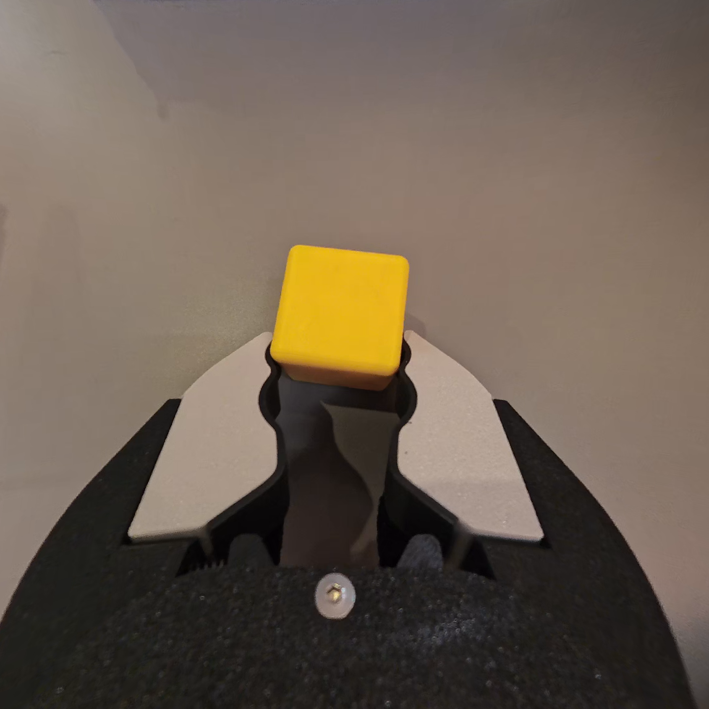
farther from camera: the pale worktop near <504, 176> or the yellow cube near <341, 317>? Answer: The pale worktop.
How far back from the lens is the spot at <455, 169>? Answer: Around 6.8 inches.
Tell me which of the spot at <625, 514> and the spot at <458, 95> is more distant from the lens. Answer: The spot at <458, 95>.
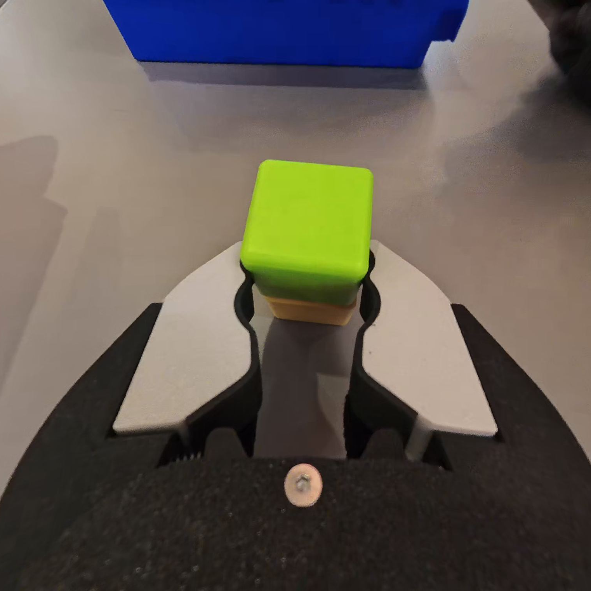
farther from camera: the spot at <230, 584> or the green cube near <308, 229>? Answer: The green cube near <308, 229>.
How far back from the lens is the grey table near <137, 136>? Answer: Around 9.3 inches.
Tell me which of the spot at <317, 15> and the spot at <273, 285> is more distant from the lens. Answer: The spot at <317, 15>.
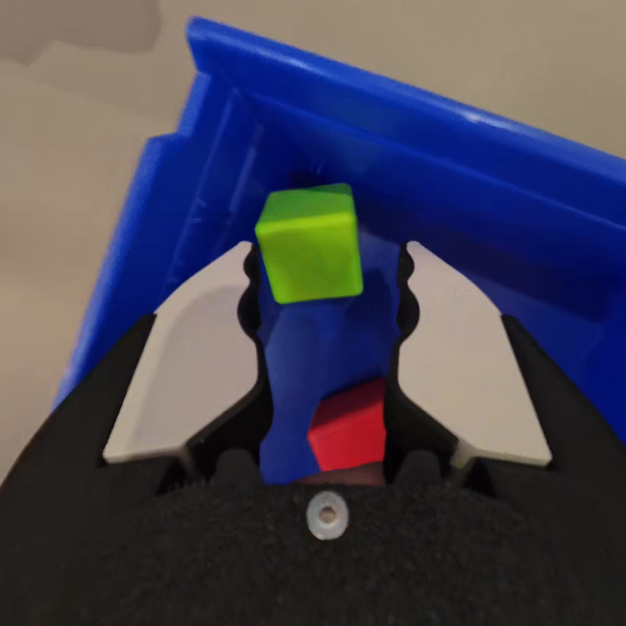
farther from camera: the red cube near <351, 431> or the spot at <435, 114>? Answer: The red cube near <351, 431>.
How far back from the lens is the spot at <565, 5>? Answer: Around 6.1 inches.
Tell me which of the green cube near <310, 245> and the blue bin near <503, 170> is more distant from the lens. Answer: The green cube.
